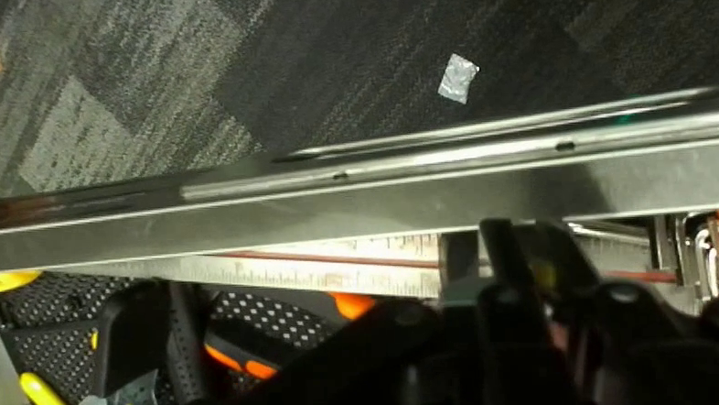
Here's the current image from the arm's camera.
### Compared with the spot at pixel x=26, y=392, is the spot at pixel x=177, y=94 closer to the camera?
no

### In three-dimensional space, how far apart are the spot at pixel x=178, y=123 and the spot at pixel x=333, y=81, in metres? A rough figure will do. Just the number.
0.4

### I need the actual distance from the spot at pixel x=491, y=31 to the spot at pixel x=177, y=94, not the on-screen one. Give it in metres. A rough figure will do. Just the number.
0.6

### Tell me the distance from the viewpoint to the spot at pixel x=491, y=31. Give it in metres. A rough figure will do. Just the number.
1.1

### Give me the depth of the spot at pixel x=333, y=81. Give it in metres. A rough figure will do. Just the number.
1.2

